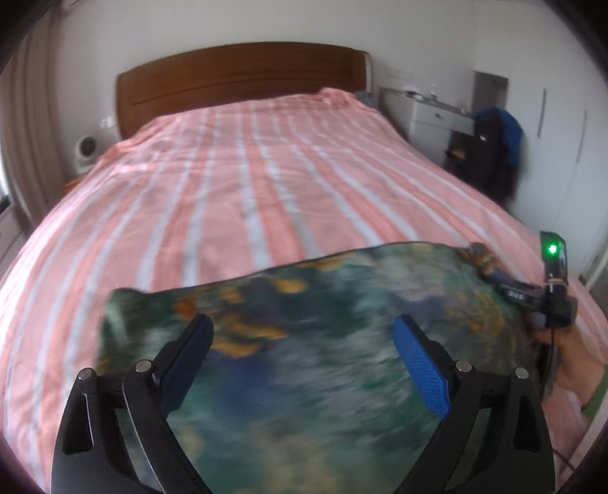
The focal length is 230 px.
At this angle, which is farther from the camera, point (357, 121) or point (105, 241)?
point (357, 121)

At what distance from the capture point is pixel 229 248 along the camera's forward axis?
0.353 m

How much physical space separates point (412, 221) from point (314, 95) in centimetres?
127.2

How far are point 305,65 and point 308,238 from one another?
1.460m

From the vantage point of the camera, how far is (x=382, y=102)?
152.9 centimetres

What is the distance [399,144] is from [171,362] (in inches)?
46.36

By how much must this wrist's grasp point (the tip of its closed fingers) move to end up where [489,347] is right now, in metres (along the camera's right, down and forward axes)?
(0.192, 0.061, 0.037)

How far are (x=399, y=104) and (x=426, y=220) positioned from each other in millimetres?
1445

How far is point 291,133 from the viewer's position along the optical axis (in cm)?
97.8

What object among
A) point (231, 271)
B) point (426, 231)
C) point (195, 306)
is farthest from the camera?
point (426, 231)

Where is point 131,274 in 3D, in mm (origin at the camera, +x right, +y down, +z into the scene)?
(-262, 34, 293)

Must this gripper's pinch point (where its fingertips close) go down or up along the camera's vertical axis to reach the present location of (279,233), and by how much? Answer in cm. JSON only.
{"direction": "up", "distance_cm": 6.8}

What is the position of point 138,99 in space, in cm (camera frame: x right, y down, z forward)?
(-107.8, -101.0, 101.2)

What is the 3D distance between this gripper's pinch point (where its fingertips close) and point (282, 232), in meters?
0.271

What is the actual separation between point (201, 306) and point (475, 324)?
0.290 m

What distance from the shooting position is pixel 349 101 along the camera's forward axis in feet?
4.200

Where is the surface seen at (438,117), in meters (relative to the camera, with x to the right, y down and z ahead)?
(0.983, -0.972, 1.264)

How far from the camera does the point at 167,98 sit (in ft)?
3.545

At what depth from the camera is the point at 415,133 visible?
134.9cm

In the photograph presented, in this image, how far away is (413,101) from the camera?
3.990 feet

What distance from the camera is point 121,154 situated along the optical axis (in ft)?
3.184

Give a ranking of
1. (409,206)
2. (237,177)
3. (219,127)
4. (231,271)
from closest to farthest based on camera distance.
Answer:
1. (231,271)
2. (409,206)
3. (237,177)
4. (219,127)

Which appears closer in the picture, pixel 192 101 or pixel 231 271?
pixel 231 271

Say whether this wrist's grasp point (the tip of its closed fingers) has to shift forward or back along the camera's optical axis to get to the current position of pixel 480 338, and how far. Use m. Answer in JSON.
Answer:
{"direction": "forward", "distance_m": 0.047}

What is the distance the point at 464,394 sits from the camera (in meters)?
0.051

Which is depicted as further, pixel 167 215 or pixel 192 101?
pixel 192 101

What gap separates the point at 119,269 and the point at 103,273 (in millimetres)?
33
